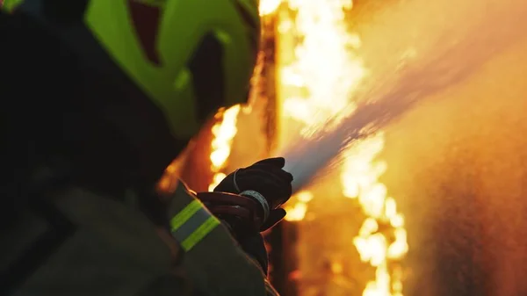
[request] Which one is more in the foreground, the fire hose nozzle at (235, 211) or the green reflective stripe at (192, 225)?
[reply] The green reflective stripe is in front.
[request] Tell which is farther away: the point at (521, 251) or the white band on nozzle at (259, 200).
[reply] The point at (521, 251) is farther.
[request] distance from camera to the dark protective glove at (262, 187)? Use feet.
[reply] Approximately 6 ft.
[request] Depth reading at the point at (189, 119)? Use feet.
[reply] 4 ft or so.
